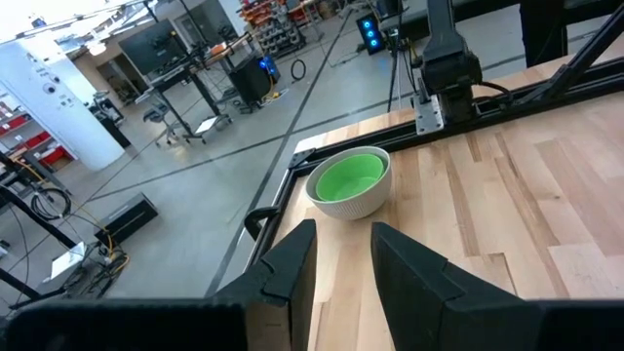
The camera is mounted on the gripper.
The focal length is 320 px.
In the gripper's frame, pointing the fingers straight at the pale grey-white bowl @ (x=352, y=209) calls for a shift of 4.6cm to the right and 15.2cm down.
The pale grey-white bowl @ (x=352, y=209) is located 37.5cm from the end effector's fingertips.
